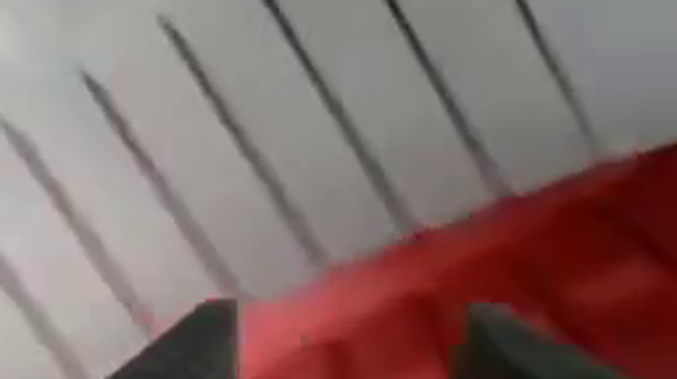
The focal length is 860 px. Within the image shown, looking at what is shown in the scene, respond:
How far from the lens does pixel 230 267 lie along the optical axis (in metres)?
0.28

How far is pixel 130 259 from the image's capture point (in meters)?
0.28

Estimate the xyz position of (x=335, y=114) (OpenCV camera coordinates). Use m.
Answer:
(-0.001, -0.023, 0.260)

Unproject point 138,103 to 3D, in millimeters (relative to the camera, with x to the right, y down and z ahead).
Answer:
(-62, -26, 261)

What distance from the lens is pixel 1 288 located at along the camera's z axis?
11.00 inches

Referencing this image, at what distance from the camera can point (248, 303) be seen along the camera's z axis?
0.916ft

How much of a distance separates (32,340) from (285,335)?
8.6 centimetres

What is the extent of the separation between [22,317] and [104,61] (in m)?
0.09

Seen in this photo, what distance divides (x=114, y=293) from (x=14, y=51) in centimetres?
8.4

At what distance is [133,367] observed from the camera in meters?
0.09

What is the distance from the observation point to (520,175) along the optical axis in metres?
0.27

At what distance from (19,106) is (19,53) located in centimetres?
1.7

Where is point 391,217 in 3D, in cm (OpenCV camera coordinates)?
(1.6, 0.9, 27.0)

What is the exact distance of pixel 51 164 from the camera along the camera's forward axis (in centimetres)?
26.7

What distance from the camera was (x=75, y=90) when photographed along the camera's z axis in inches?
10.24

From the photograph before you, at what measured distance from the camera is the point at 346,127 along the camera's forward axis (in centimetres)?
26.2
